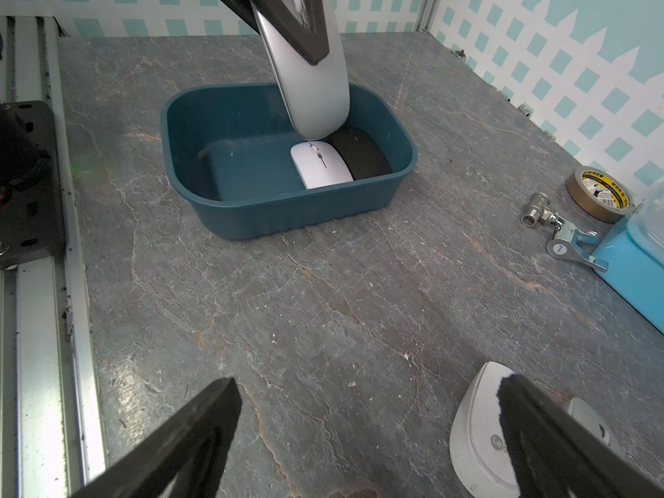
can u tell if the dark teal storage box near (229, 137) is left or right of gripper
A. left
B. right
A. left
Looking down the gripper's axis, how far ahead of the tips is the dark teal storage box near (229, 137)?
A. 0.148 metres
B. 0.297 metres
B. 0.297 metres
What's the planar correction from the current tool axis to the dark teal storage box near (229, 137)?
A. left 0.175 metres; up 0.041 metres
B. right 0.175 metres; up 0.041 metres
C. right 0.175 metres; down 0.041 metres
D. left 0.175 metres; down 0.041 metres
A. left 0.175 metres; up 0.041 metres
